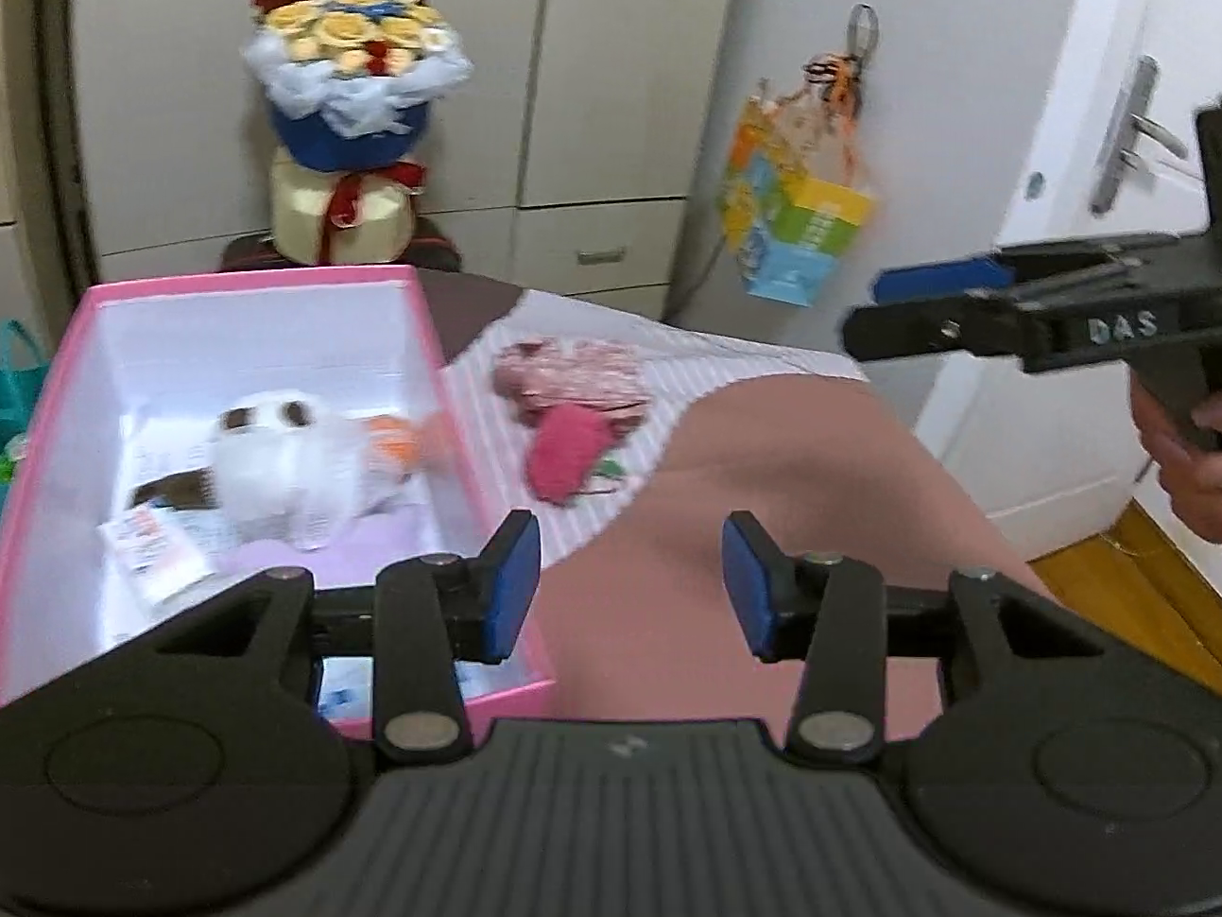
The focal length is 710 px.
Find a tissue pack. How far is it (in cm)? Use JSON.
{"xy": [154, 545], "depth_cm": 29.1}
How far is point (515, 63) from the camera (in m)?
1.012
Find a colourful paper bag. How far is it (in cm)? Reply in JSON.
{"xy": [797, 224], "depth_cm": 89.0}
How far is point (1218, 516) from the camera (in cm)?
18.2
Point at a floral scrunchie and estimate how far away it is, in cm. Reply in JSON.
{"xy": [579, 375], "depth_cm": 43.6}
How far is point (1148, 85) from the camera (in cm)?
65.2
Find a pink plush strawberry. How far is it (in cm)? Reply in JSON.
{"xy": [570, 451], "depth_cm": 40.6}
